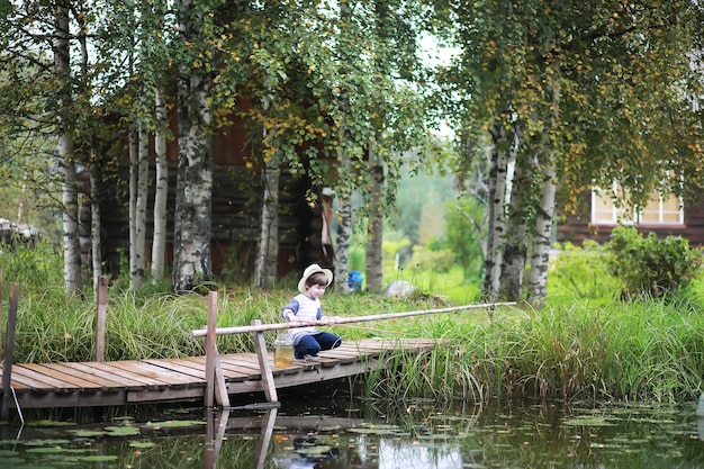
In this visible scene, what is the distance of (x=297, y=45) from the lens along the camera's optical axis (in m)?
12.8

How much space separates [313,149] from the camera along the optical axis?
42.9 ft

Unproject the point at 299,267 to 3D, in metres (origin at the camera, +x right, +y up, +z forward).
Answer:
(-1.02, -0.64, 19.44)

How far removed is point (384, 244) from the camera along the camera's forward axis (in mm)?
49750

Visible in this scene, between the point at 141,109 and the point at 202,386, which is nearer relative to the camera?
the point at 202,386

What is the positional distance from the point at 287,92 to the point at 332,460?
9932 millimetres

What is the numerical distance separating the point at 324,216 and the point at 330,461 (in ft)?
41.7

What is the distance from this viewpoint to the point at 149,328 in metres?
10.5

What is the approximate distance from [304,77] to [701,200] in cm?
903

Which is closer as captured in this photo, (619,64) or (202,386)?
(202,386)

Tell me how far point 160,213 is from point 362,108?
4.28 m

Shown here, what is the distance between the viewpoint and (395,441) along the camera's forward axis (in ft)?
26.4

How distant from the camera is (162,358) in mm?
10367

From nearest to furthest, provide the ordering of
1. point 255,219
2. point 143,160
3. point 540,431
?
point 540,431
point 143,160
point 255,219

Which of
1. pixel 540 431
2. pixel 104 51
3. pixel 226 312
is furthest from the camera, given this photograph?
pixel 104 51

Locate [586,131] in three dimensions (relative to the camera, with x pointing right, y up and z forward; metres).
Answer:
(3.72, 1.64, 15.77)

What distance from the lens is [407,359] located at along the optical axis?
1060cm

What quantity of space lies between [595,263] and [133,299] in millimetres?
11593

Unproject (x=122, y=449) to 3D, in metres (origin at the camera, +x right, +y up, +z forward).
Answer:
(-1.71, -1.60, 7.41)

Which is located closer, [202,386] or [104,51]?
[202,386]

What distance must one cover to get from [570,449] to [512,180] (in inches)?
342

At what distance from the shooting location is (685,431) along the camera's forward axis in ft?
28.6

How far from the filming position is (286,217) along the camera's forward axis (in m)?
19.4
